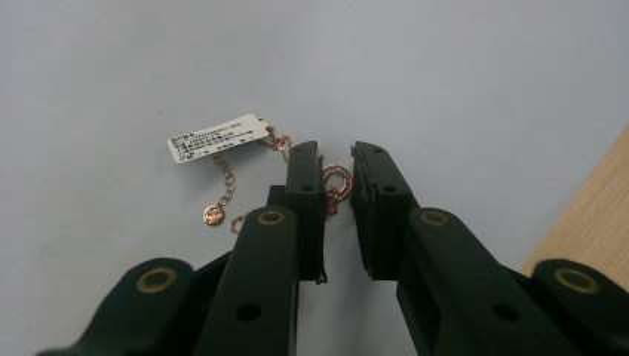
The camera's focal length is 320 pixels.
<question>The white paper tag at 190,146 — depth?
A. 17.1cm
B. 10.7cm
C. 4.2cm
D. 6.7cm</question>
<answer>B</answer>
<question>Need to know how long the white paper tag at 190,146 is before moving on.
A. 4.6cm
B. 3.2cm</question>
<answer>B</answer>
